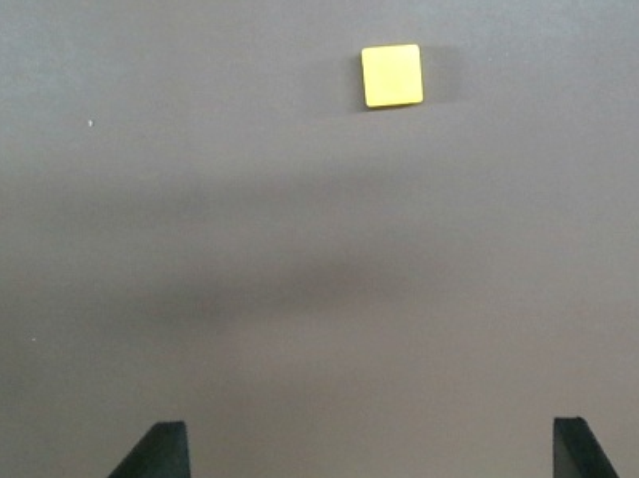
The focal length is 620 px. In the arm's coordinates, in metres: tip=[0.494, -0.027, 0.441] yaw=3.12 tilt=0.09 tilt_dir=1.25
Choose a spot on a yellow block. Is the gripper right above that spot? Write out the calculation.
Yellow block: pixel (393, 69)
Going straight down, the gripper lands at: (408, 173)
Error right in the picture: about -0.012 m
Error up in the picture: about 0.099 m
Picture right, in the arm's axes = (cos(yaw), sin(yaw)) = (cos(3.12), sin(3.12)) = (-1.000, 0.022)
Picture up, in the arm's axes = (-sin(yaw), cos(yaw)) = (-0.022, -1.000)
Move = error right * picture right + error up * picture up = -0.012 * (-1.000, 0.022) + 0.099 * (-0.022, -1.000) = (0.010, -0.099) m
Goal = tip + move = (0.494, -0.027) + (0.010, -0.099) = (0.504, -0.126) m
Length of the move = sqrt(0.010^2 + (-0.099)^2) = 0.100 m
Lined up (within 0.02 m)? 0.100 >= 0.02, so no
